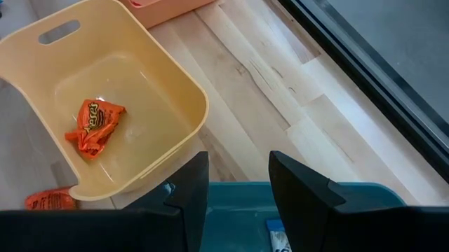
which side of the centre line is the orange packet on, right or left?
left
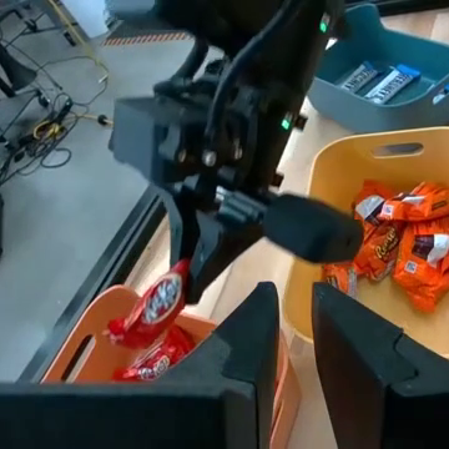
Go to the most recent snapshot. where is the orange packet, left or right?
right
